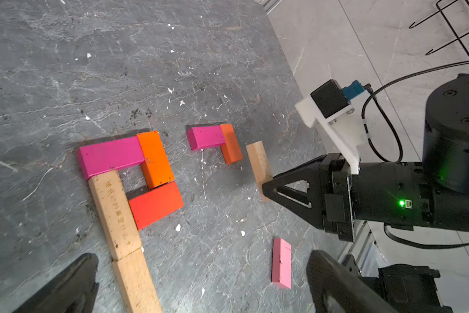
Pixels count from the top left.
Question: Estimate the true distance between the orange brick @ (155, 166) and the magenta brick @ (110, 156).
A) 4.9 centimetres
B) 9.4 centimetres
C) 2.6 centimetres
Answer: A

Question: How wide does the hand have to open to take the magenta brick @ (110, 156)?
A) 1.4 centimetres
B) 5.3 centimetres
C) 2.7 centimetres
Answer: C

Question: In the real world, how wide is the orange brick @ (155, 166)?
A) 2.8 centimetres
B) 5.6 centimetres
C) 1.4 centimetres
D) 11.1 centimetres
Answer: A

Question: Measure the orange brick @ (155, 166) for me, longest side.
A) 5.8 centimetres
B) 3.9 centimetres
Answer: A

